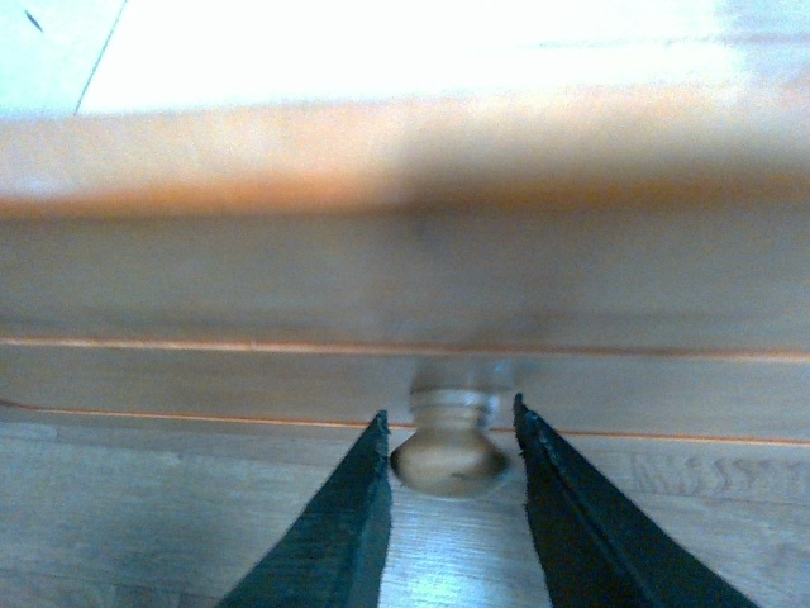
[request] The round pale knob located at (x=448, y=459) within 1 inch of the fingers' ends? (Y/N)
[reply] Y
